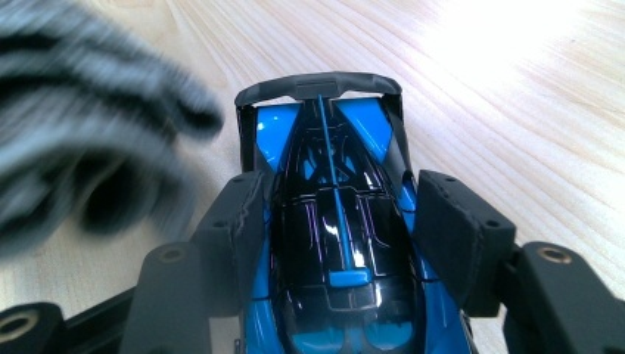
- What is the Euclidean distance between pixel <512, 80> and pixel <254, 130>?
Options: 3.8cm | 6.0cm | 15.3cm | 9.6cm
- 15.3cm
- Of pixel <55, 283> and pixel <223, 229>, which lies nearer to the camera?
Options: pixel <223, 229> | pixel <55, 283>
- pixel <223, 229>
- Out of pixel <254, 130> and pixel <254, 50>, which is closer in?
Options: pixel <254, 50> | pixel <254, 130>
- pixel <254, 130>
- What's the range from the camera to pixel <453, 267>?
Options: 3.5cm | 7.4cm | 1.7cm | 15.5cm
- 7.4cm
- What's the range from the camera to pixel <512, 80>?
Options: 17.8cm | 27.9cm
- 17.8cm
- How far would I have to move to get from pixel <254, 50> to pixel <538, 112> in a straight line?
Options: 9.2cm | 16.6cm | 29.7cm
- 16.6cm
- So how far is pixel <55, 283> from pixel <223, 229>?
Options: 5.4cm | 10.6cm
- 10.6cm
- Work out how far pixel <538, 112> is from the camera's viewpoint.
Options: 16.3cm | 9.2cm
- 16.3cm
